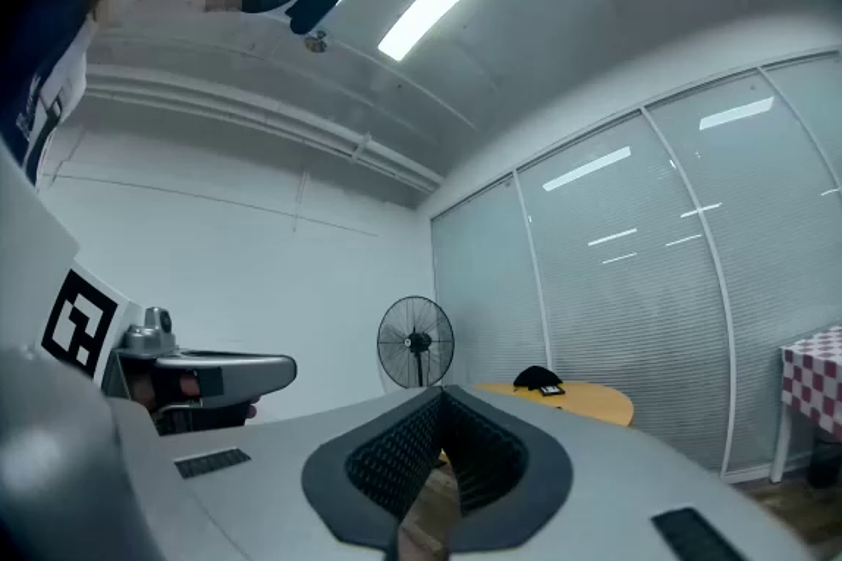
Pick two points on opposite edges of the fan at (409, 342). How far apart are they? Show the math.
Actual size ~ 63.5 cm
Endpoints: (377, 342), (454, 342)
Size in the image = 454 - 377 = 77 px
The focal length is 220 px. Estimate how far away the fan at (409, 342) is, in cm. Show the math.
Distance from the camera = focal length * actual size / size in the image = 220 * 63.5 / 77 = 181.4 cm
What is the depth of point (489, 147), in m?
1.961
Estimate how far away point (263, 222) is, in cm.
143.8
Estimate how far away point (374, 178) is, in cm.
235.7
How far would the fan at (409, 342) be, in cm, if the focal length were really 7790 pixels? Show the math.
Distance from the camera = focal length * actual size / size in the image = 7790 * 63.5 / 77 = 6424.2 cm
